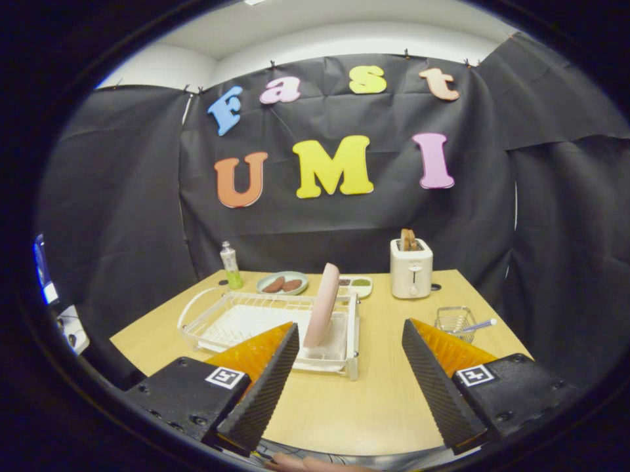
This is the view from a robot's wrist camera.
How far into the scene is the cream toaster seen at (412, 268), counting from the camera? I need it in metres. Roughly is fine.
0.55 metres.
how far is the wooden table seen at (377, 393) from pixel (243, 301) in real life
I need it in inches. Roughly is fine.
21 inches.
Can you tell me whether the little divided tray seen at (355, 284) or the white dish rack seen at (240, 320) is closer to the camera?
The white dish rack.
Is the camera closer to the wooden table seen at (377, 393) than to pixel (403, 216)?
Yes.
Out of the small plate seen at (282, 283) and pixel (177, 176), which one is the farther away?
Pixel (177, 176).
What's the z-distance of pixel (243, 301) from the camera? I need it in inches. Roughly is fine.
26 inches.
